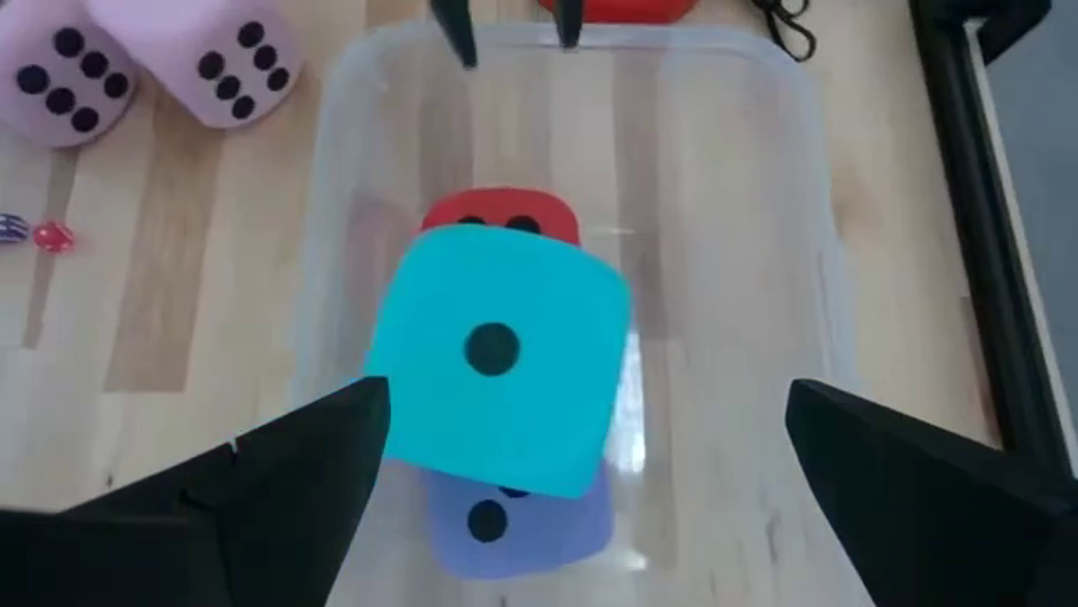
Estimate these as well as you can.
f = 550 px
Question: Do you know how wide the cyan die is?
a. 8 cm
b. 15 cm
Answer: a

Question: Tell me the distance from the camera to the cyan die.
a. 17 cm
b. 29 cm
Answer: a

